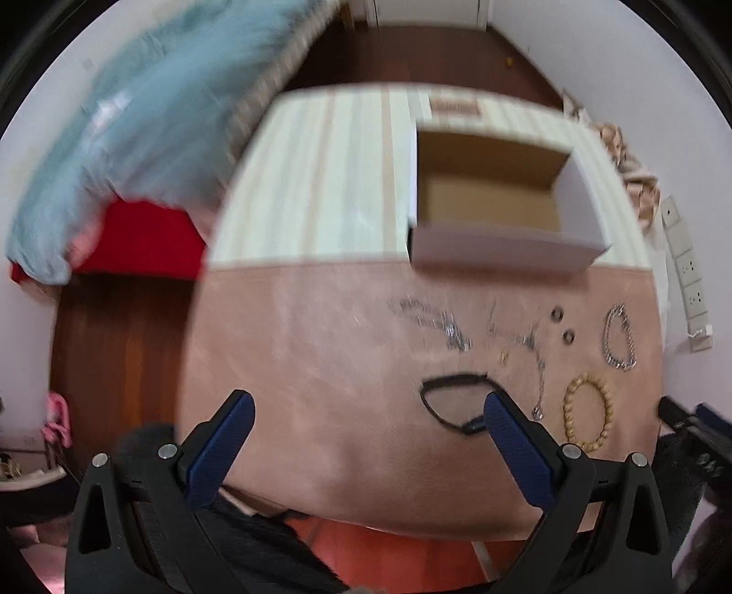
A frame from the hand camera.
1. Is the point at (x=161, y=457) more remote from the camera than the point at (x=438, y=439)? Return a boolean.
false
2. Which lies at the greater depth: the point at (x=282, y=528) or the point at (x=497, y=238)? Use a full sentence.
Of the point at (x=282, y=528) and the point at (x=497, y=238), the one with the larger depth is the point at (x=282, y=528).
3. What depth would a depth sensor at the camera report for the point at (x=407, y=377)? Use a full sentence.
The camera sees the point at (x=407, y=377) at a depth of 226 mm.
4. the depth at the point at (x=464, y=464)? Tell me briefly.
The point at (x=464, y=464) sits 201 mm from the camera.
5. Kindly provide the distance between the point at (x=539, y=405) and the point at (x=161, y=457). Use a full sentence.
The direct distance between the point at (x=539, y=405) and the point at (x=161, y=457) works out to 263 mm.
6. Has the point at (x=539, y=405) got more than 100 mm of space between it and the camera? Return a boolean.
true
7. Tell me the distance between the point at (x=407, y=377) and the point at (x=282, y=528). Reply in plain English.
Straight-line distance, the point at (x=407, y=377) to the point at (x=282, y=528): 205 mm.
